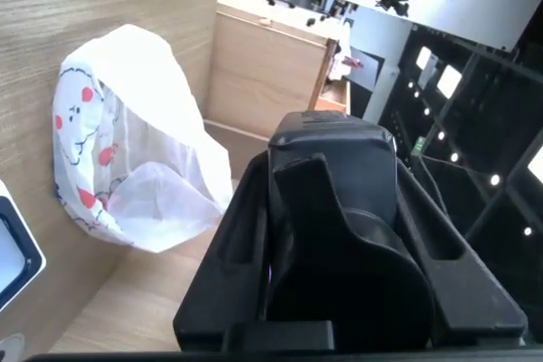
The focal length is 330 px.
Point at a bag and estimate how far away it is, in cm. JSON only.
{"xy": [142, 169], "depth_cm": 54.4}
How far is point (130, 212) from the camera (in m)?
0.499
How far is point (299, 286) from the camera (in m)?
0.071
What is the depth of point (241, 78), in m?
0.774
